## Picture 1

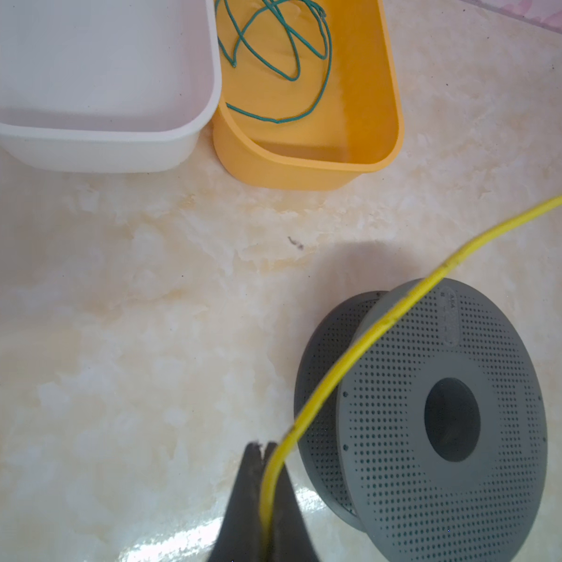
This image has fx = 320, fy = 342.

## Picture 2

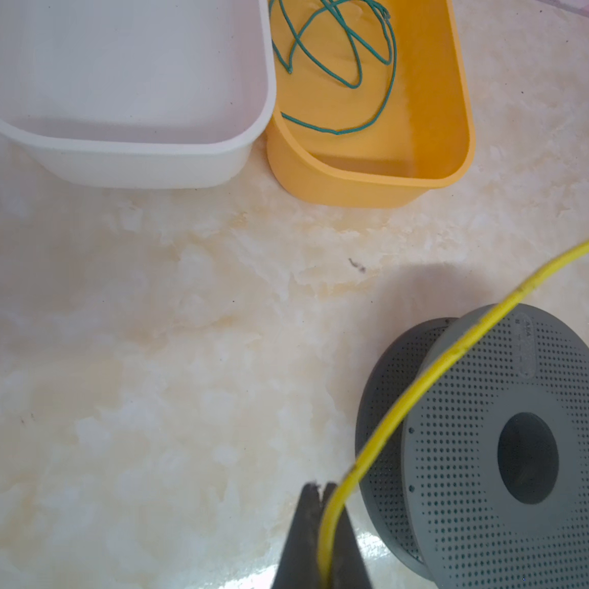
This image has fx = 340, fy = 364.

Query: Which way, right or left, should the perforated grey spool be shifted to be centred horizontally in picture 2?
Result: left
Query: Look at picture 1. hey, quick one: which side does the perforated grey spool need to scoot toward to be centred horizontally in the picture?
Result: left
